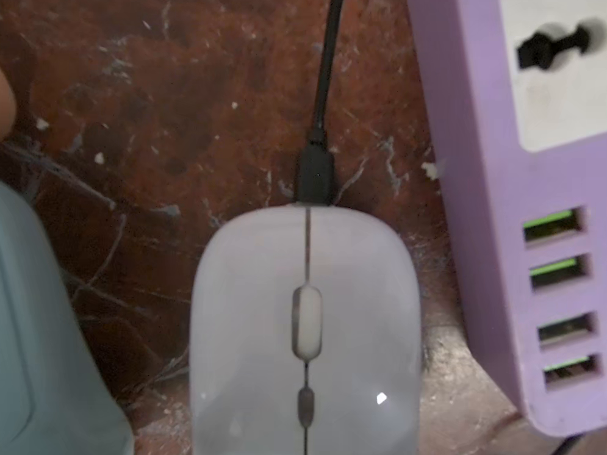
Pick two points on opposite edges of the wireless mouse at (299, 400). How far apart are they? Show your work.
Physical span ≈ 5.5 cm
Edges: (190, 402), (418, 399)
Span in the image = √((418 - 190)² + (402 - 399)²) = 228 px
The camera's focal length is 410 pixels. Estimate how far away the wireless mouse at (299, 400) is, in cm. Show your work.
Depth = focal length · physical span / span in the image = 410 · 5.5 / 228 = 9.9 cm
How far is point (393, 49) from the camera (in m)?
0.104
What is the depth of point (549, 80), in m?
0.078
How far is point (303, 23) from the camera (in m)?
0.102
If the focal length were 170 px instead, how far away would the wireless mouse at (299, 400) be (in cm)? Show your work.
Depth = focal length · physical span / span in the image = 170 · 5.5 / 228 = 4.1 cm
